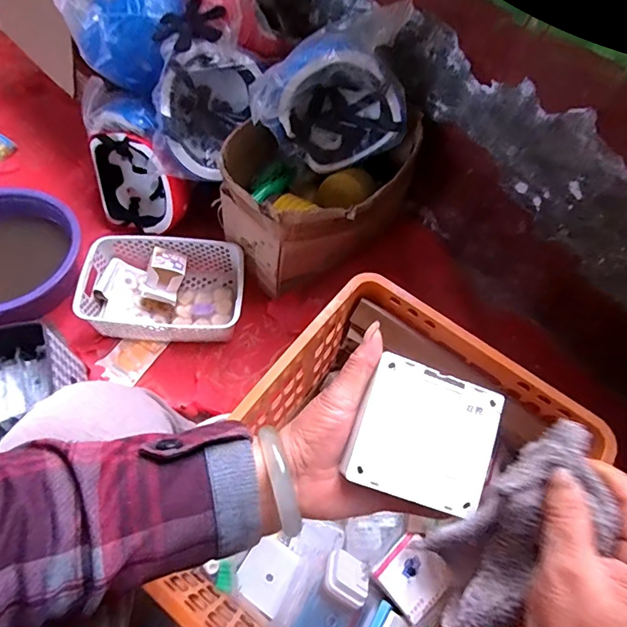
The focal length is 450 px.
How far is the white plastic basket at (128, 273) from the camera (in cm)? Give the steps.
Endpoints: (78, 281), (243, 295)
Physical span ≈ 33.3 cm
Apparent span = √((243 - 78)² + (295 - 281)²) = 166 px
Depth = focal length · physical span / apparent span = 450 · 33.3 / 166 = 90.3 cm
